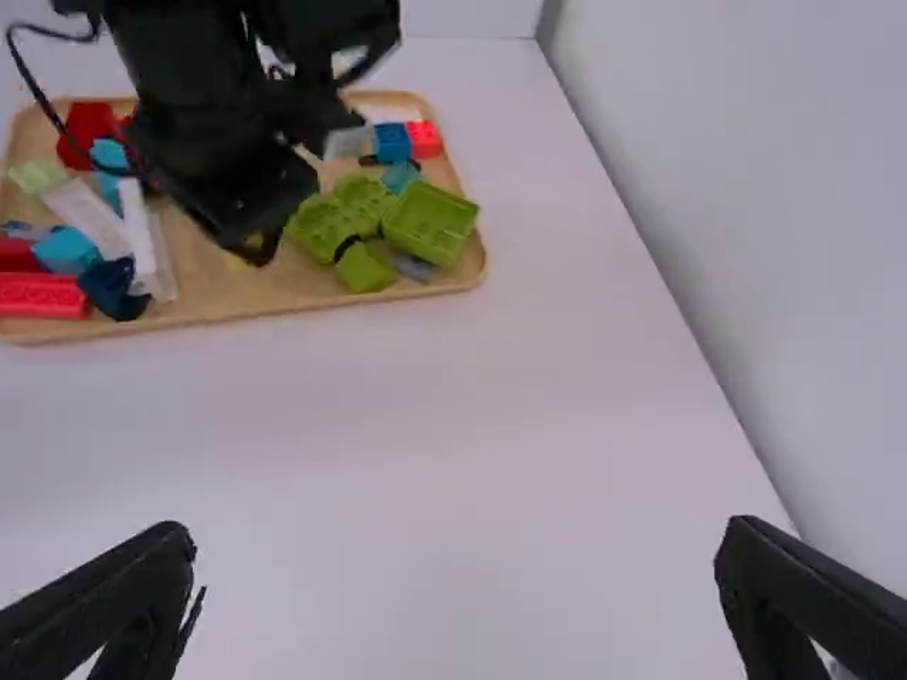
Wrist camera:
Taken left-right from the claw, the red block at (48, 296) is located two hundred eighty-eight millimetres left.
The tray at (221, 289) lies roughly three hundred ninety-one millimetres from the fingertips.
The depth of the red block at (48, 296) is three hundred eighty-eight millimetres.
